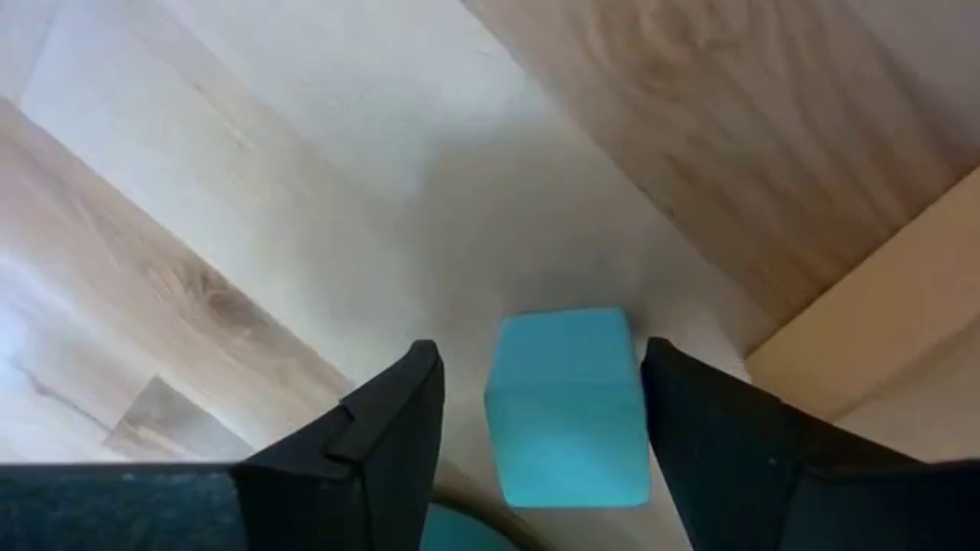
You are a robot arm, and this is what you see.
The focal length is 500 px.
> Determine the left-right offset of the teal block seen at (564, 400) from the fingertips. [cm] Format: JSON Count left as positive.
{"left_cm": -0.3}
